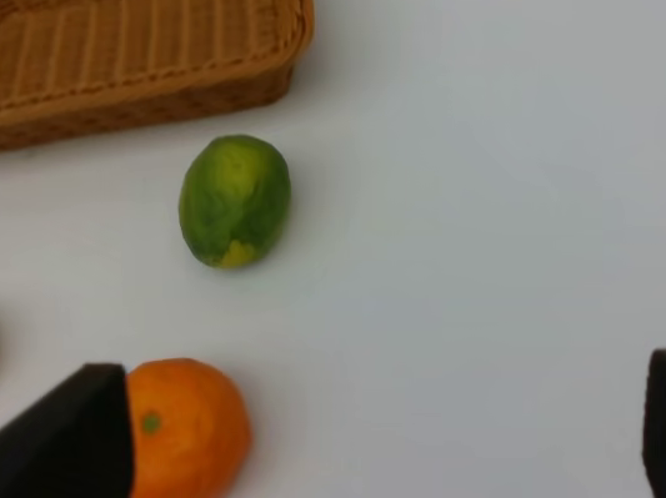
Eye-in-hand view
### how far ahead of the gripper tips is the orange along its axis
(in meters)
About 0.183m

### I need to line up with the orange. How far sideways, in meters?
Left 0.083m

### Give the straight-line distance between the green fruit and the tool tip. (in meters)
About 0.309m

